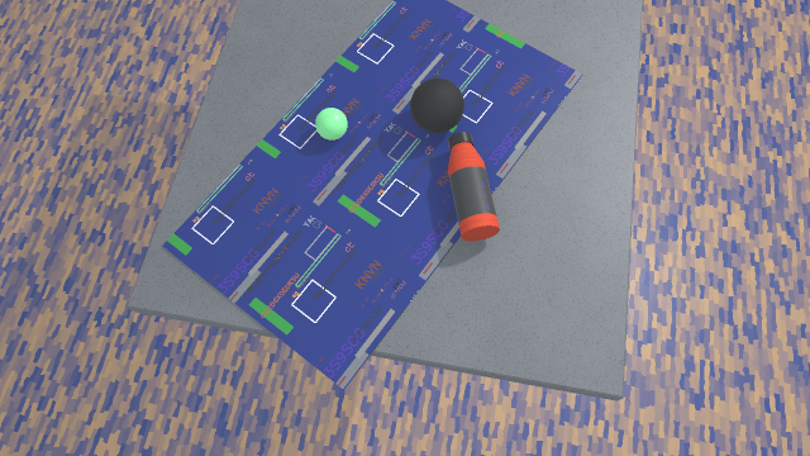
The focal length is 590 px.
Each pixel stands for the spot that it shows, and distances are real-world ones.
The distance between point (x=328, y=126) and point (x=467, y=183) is 0.186 m.
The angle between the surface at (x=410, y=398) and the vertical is 90 deg.
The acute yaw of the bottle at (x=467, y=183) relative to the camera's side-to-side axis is 81 deg.
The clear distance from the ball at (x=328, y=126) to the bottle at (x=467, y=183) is 0.128 m.
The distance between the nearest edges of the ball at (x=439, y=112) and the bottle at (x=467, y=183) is 0.012 m.
